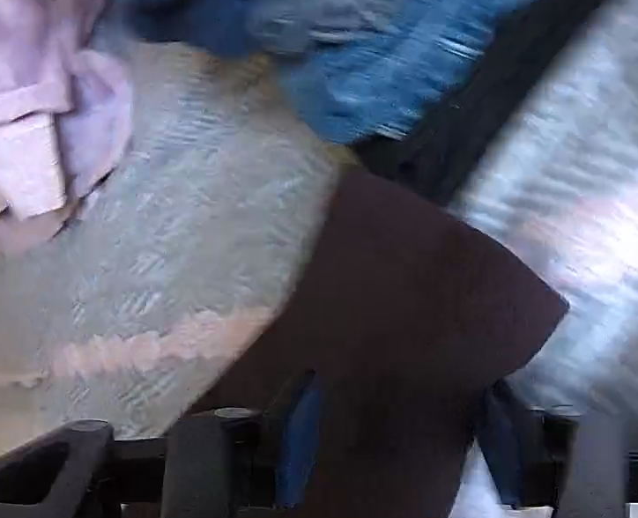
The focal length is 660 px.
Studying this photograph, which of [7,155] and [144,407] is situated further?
[7,155]

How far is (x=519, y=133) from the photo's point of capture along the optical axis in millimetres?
162

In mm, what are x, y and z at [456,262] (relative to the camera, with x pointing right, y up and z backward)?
(32, -1, -151)

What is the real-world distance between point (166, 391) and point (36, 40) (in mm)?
310

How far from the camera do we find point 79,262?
43.8 centimetres

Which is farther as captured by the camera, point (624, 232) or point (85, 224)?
point (85, 224)

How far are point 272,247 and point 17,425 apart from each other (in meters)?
0.367

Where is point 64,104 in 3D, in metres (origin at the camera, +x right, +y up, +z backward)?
(-0.192, 0.112, -0.456)

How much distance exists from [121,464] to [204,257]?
22.5 centimetres

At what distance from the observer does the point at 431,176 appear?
0.172 m

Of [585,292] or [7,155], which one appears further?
[7,155]

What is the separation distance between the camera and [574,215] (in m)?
0.152

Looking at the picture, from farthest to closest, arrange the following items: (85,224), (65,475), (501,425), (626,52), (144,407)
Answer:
1. (85,224)
2. (144,407)
3. (626,52)
4. (501,425)
5. (65,475)

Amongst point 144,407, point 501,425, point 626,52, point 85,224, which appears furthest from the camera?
point 85,224

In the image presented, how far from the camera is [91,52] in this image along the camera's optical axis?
472 millimetres

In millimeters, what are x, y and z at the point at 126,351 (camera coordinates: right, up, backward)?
(-106, -51, -349)

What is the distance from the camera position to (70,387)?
15.88 inches

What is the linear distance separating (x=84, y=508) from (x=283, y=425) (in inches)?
1.39

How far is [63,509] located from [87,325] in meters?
0.351

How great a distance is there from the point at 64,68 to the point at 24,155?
0.074m

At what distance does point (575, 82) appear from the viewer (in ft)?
0.491

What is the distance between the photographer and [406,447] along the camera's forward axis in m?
0.155

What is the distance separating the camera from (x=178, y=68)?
0.386 meters
